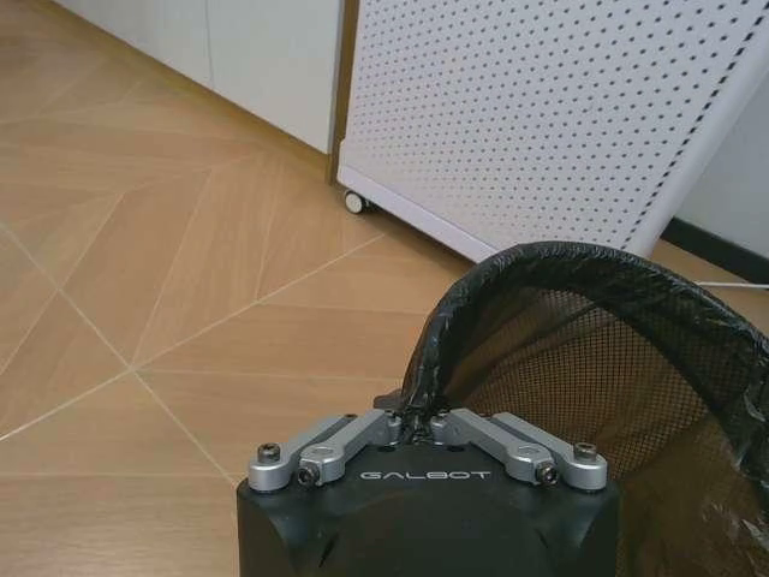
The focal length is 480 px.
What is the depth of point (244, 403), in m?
0.61
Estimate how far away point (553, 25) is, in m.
0.58
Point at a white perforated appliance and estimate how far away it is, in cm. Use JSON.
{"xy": [526, 120], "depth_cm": 65.3}
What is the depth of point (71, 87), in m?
1.20
